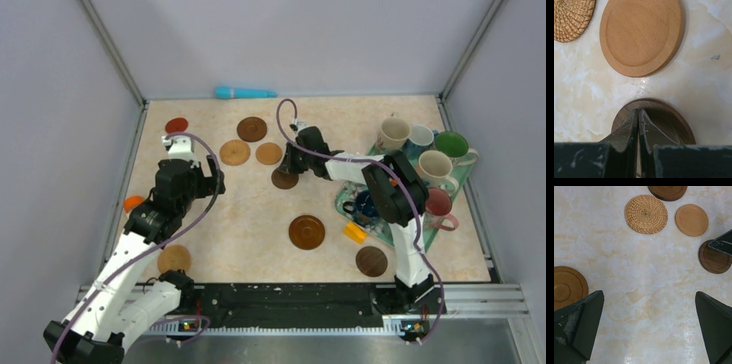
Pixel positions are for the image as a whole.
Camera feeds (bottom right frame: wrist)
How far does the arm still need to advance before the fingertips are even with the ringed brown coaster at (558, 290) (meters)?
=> 0.105 meters
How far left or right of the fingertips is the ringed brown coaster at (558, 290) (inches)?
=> Left by 7.3 inches
